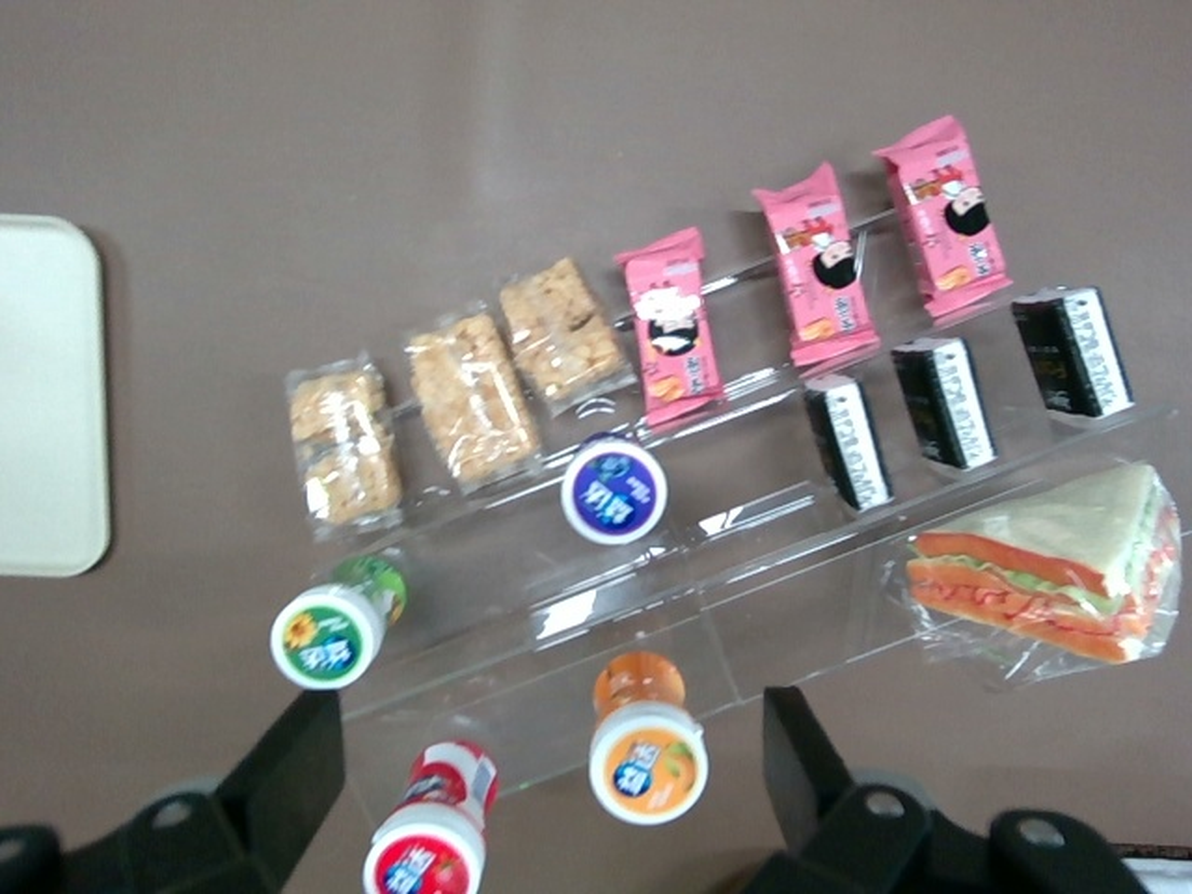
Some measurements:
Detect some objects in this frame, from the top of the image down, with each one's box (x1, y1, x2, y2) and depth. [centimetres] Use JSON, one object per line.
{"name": "pink snack packet", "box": [874, 115, 1011, 317], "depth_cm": 46.8}
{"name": "pink snack packet", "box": [752, 162, 879, 367], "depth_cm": 46.7}
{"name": "clear acrylic display stand", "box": [326, 216, 1177, 821], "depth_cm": 55.9}
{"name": "white plastic tray", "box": [0, 216, 110, 577], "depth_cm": 54.5}
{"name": "pink snack packet", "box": [616, 227, 723, 427], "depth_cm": 47.0}
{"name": "oat snack bar", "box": [499, 257, 633, 415], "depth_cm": 48.8}
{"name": "oat snack bar", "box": [406, 311, 540, 492], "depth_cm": 49.5}
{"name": "oat snack bar", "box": [287, 358, 386, 445], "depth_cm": 49.5}
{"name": "small bottle with white cap", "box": [561, 432, 669, 546], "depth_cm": 37.8}
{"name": "oat snack bar", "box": [304, 436, 402, 529], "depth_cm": 49.4}
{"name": "wrapped sandwich", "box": [907, 464, 1181, 663], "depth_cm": 31.4}
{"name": "small bottle with white cap", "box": [270, 555, 408, 689], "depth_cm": 38.4}
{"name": "small bottle with white cap", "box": [589, 652, 710, 825], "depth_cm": 32.9}
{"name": "small bottle with white cap", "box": [363, 741, 497, 894], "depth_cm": 33.3}

